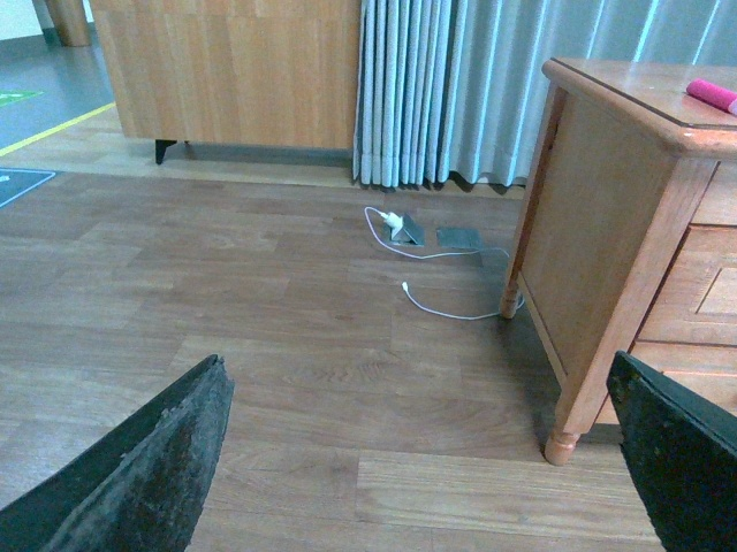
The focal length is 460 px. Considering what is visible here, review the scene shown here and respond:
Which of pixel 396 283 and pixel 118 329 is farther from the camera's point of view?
pixel 396 283

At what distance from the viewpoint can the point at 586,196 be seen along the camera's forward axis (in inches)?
24.20

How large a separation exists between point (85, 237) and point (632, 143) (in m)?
1.302

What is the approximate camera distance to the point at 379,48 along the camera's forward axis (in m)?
1.323

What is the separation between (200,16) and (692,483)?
1695 millimetres

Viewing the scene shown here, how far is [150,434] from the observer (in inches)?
2.83

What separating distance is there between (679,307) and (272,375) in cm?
64.6

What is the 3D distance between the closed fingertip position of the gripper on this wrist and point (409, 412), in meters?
0.721

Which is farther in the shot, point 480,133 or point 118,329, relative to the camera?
point 480,133

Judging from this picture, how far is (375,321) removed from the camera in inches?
39.20

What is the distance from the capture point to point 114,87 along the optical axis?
1.563m

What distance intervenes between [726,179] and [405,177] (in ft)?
3.949

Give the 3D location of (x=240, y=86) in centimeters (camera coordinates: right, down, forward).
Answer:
(-43.0, -65.8, 153.4)

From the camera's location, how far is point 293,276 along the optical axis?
3.693 ft

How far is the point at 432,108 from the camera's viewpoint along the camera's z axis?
1440mm

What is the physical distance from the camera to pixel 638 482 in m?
0.089

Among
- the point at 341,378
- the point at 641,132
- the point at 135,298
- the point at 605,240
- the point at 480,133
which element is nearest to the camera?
the point at 641,132

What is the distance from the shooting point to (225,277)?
1110 mm

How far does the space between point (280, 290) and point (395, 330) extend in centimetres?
29.6

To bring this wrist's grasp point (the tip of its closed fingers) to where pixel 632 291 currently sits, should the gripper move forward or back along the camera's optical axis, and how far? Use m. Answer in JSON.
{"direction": "forward", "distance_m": 0.398}

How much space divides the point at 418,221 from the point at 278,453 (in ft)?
2.864

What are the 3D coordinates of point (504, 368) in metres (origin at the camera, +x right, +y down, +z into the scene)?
(0.265, 0.167, 0.887)

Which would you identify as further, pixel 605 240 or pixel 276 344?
pixel 276 344

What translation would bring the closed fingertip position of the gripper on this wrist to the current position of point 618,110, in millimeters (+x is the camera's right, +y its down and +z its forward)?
(263, -208, 392)

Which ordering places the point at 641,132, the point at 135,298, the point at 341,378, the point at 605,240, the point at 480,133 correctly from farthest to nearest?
the point at 480,133, the point at 135,298, the point at 341,378, the point at 605,240, the point at 641,132

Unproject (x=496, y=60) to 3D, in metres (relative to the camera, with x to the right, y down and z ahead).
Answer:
(0.391, -0.675, 1.386)

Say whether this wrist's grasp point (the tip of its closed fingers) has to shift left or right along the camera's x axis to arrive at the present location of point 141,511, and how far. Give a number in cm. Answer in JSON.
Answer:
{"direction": "left", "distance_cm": 4.4}
